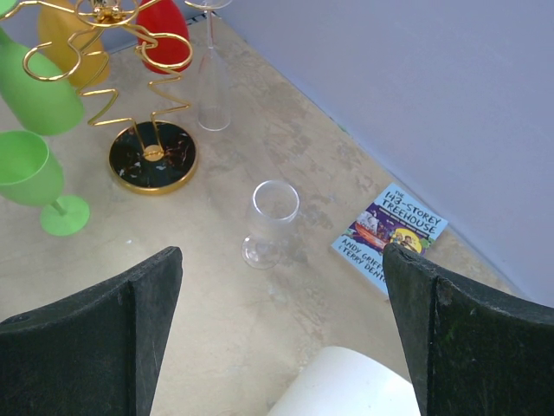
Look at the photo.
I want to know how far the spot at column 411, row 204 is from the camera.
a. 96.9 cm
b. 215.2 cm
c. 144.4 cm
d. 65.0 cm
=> d
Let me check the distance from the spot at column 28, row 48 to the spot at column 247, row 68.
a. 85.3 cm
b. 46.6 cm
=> b
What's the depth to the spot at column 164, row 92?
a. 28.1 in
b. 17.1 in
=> a
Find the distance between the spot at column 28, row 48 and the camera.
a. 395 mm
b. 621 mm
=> a
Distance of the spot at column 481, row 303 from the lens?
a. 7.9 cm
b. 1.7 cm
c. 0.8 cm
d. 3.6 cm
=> a
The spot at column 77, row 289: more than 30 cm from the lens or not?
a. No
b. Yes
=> b
